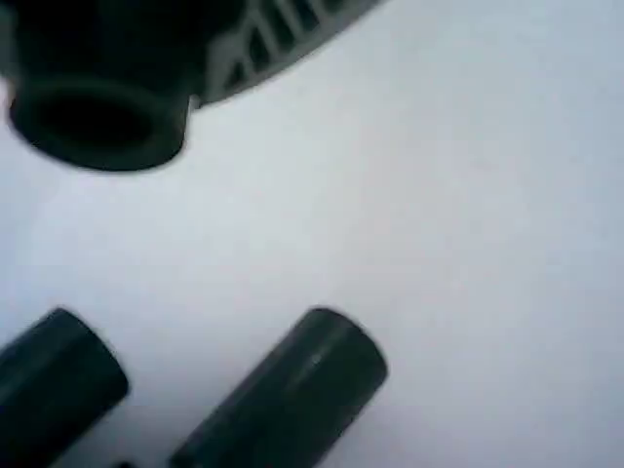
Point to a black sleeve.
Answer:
(98, 122)

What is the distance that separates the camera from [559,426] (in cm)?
23.8
